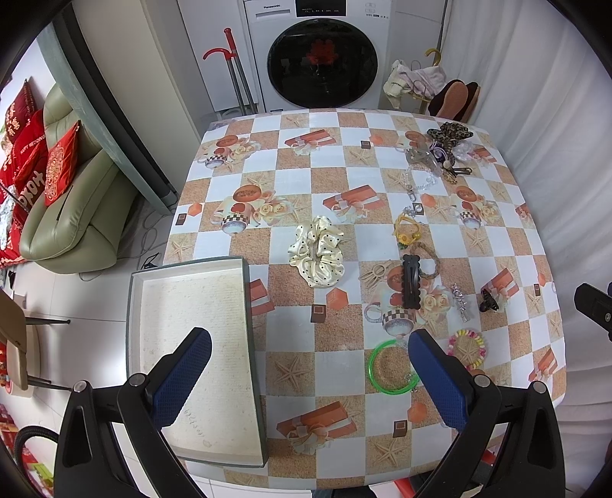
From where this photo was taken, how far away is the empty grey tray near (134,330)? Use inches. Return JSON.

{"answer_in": 11.5}

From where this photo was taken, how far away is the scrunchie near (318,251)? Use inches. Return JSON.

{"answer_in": 12.7}

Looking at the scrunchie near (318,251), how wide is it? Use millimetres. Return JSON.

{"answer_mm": 74}

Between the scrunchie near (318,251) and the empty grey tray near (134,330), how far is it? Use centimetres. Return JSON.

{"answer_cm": 31.9}

